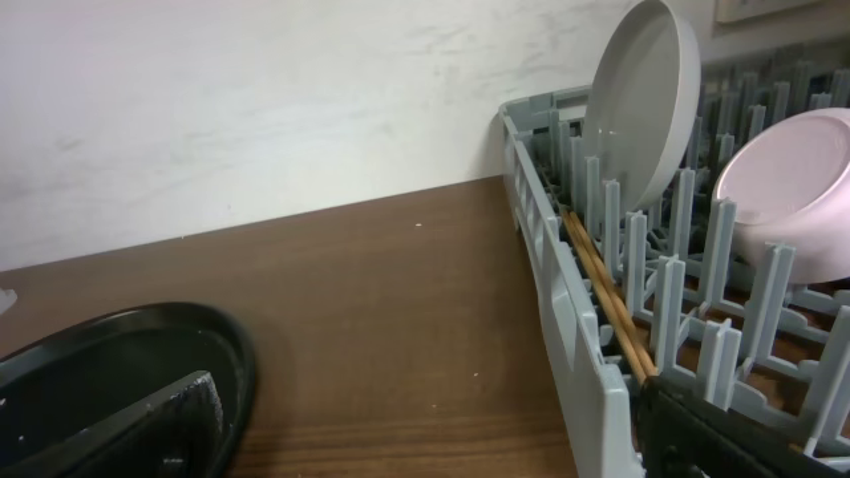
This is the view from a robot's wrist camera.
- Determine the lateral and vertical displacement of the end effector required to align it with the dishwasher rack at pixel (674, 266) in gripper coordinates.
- right: 134 millimetres, down: 38 millimetres
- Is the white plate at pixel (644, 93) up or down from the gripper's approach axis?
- up
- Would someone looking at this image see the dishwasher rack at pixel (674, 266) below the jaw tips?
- no
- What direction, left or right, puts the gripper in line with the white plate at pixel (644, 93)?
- right
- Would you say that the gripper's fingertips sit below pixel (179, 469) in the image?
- no
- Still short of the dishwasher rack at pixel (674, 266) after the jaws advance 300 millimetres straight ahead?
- no
